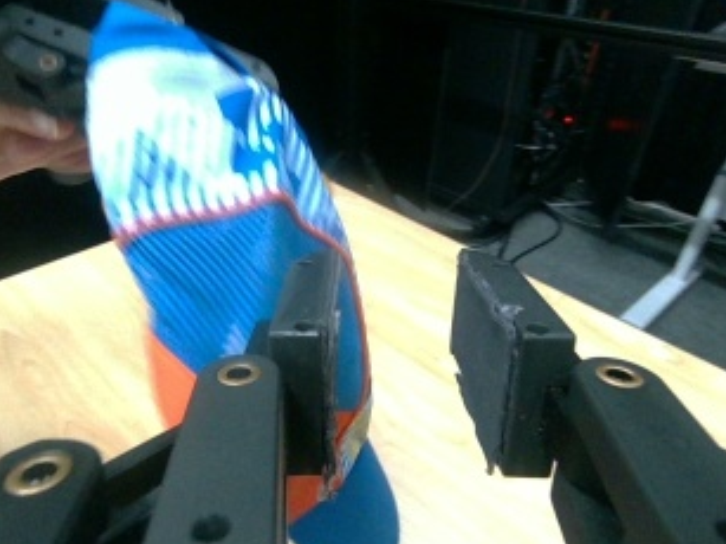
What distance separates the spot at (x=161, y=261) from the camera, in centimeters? Depth: 12.4 centimeters.
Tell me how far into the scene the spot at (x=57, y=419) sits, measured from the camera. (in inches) About 16.2 inches from the camera.
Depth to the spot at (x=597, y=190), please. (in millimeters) I'd estimate 1888 millimeters.
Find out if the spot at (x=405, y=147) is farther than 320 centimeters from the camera no
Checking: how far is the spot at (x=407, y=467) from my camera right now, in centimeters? It's about 39.3 centimeters away.
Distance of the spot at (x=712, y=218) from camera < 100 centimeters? no
